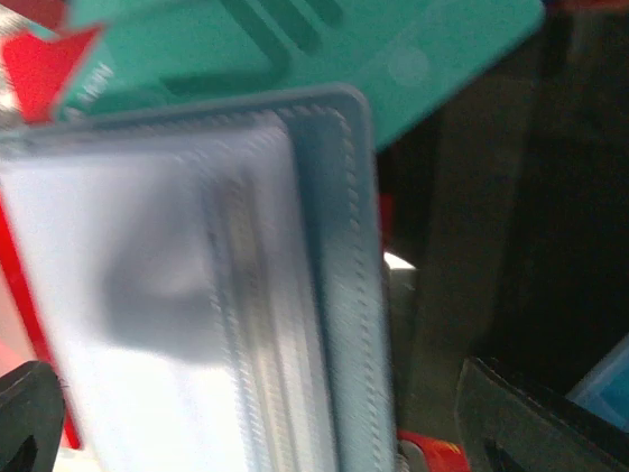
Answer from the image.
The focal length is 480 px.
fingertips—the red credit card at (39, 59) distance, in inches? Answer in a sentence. The gap between the jaw tips and the red credit card at (39, 59) is about 3.4 in.
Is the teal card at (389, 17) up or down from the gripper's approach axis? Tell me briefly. Move the gripper up.
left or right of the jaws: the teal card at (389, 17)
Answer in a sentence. To line up with the teal card at (389, 17), the gripper must shift right.
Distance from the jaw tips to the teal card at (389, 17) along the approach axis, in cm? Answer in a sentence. Ignoring sideways offset, the teal card at (389, 17) is ahead of the fingertips along the approach axis by 1.2 cm.
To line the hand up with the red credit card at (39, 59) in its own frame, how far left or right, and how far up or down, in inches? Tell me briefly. It's 2.0 in left and 2.2 in up.
